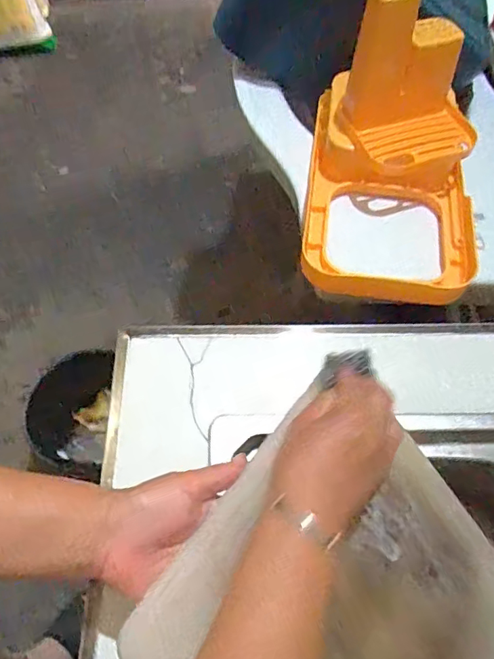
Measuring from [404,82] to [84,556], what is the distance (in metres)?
0.579

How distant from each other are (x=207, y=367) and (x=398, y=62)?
40.3 centimetres

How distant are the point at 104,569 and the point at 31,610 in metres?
0.826

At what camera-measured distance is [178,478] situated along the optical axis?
0.368 metres

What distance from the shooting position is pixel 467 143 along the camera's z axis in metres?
0.608

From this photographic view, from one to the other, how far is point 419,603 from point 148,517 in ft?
0.909

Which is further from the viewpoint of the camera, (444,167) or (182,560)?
(444,167)

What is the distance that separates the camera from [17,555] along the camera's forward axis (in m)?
0.323

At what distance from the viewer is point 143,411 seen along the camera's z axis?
0.529 m

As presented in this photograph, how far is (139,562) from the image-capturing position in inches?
13.63

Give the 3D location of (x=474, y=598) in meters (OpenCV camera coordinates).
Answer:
(0.223, 0.262, 0.500)

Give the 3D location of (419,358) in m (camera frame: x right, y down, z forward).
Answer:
(0.178, 0.030, 0.524)

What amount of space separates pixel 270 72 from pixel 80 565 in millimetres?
703

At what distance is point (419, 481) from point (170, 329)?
0.934 ft

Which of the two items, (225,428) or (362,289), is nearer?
(225,428)

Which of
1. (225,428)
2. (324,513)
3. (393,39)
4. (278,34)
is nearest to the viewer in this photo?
(324,513)

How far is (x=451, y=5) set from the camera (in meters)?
0.694

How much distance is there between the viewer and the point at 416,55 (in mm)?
564

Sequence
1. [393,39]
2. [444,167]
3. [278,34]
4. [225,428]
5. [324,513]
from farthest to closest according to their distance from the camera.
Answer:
1. [278,34]
2. [444,167]
3. [393,39]
4. [225,428]
5. [324,513]

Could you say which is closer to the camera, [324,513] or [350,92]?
[324,513]

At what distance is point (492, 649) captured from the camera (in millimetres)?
511

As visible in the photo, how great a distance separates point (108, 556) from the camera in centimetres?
33.8

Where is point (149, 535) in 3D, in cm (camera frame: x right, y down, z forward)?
(-6.5, 13.8, 34.7)
